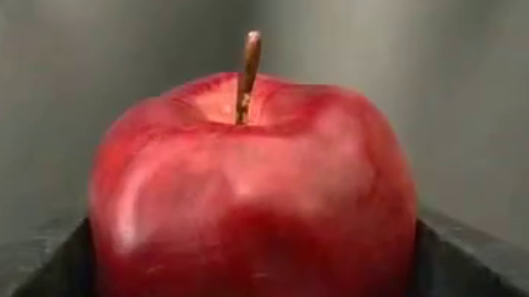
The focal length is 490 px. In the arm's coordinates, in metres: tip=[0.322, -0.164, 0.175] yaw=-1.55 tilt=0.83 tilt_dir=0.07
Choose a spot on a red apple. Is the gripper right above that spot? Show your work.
Red apple: pixel (252, 231)
Where the gripper would land: (245, 216)
Gap right in the picture: about 0.000 m
Gap up in the picture: about -0.013 m
Picture right, in the arm's axes = (cos(yaw), sin(yaw)) = (cos(-1.55), sin(-1.55)) = (0.021, -1.000)
Picture up, in the arm's axes = (-sin(yaw), cos(yaw)) = (1.000, 0.021)
Move = gap right * picture right + gap up * picture up = 0.000 * (0.021, -1.000) + (-0.013) * (1.000, 0.021) = (-0.013, 0.000) m
Target = tip + move = (0.322, -0.164) + (-0.013, 0.000) = (0.309, -0.164) m
Distance to move = sqrt((-0.013)^2 + 0.000^2) = 0.013 m
Lined up (within 0.02 m)? 0.013 < 0.02, so yes
